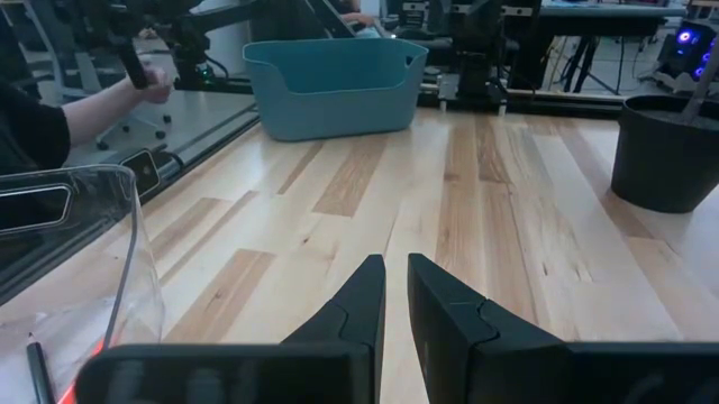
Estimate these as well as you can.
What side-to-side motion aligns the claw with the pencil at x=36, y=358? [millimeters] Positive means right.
-217
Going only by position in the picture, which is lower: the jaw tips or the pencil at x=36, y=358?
the pencil at x=36, y=358
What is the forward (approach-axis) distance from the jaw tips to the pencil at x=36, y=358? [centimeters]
8.5
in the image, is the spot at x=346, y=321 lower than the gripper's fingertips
yes
